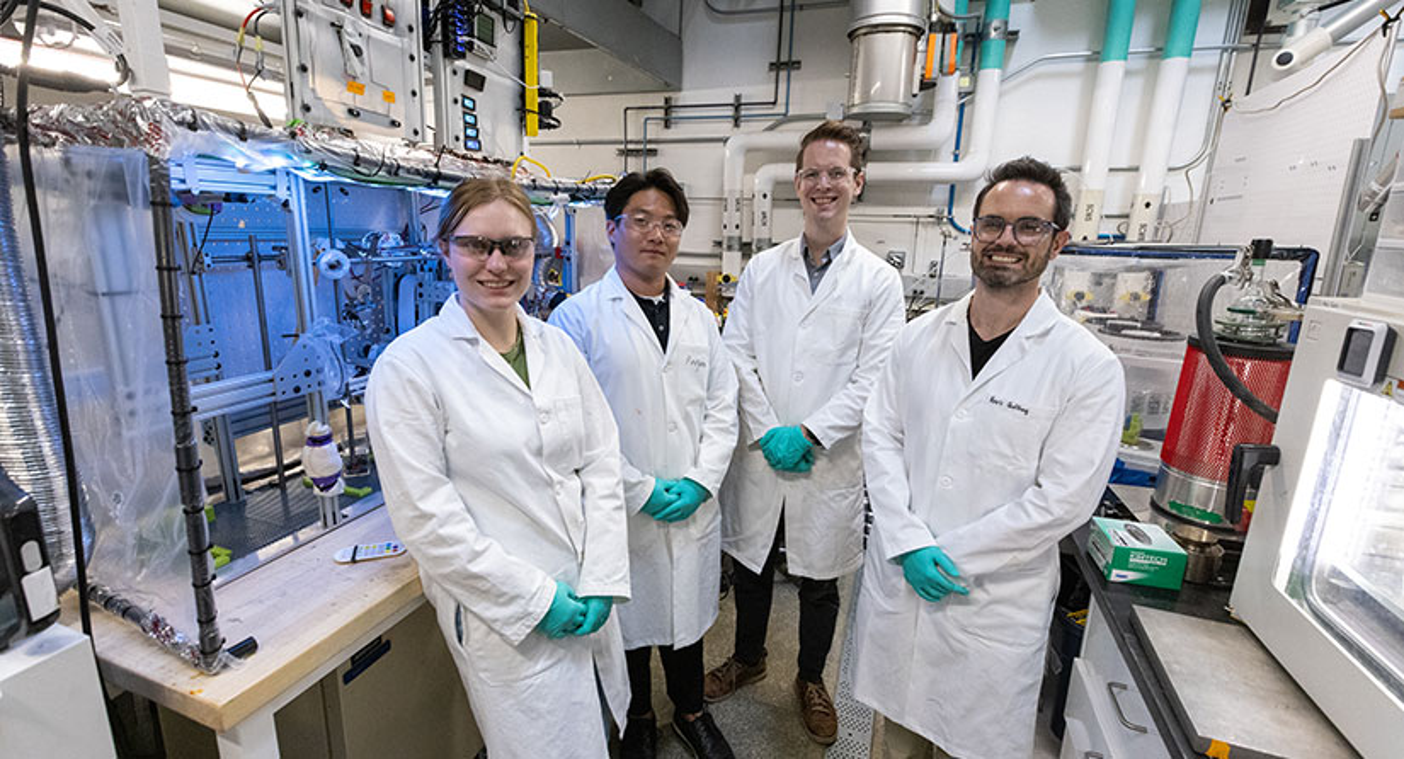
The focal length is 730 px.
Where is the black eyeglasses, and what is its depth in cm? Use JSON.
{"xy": [1021, 228], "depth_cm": 120.3}
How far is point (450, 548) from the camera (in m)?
1.077
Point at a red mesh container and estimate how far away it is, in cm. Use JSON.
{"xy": [1219, 407], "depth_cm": 128.7}
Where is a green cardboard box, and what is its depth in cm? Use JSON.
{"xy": [1135, 553], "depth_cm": 117.1}
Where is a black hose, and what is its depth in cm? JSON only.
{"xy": [1219, 356], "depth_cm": 118.1}
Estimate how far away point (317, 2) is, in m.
1.492
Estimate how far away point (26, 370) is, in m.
0.976
